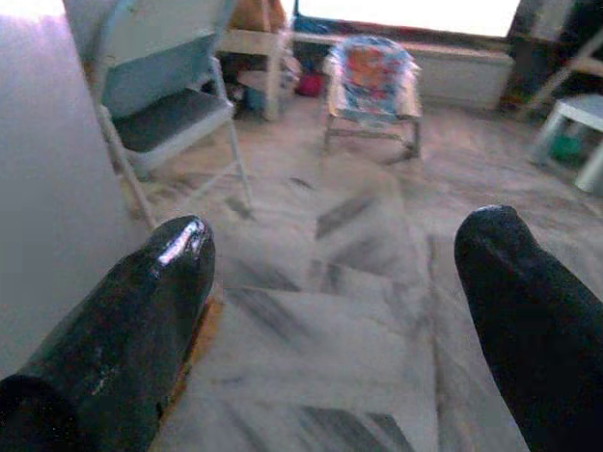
Give the depth of pixel (133, 113) relative to the camera. Answer in centimetres. Answer in a sentence.

Pixel (133, 113) sits about 95.7 cm away.

Is pixel (338, 368) or is pixel (42, 100) the farther one from the camera? Answer in a sentence.

It would be pixel (338, 368).

Tell me the distance from the camera to pixel (563, 278). Answer in centimetres. Answer in a sentence.

Its depth is about 7.0 cm.

If I'm looking through this camera, how far away is pixel (17, 53)? Answer in centimetres. Tell me briefly.

Roughly 44.9 cm from the viewpoint.

Depth reading at pixel (196, 102)? Answer in centimetres. Tell me briefly.

Estimated at 106.4 cm.

How far apart are pixel (17, 53) and pixel (338, 368) in real space, point to point? Answer in centimetres. Answer in a sentence.

It's about 81.8 cm.

i need the depth for pixel (36, 206)
Answer in centimetres. Answer in a sentence.

The camera is 49.3 cm from pixel (36, 206).

I want to know how far pixel (133, 113) is from pixel (196, 102). Answer in centimetres. Tell me briefly.

About 17.6 cm, straight-line.

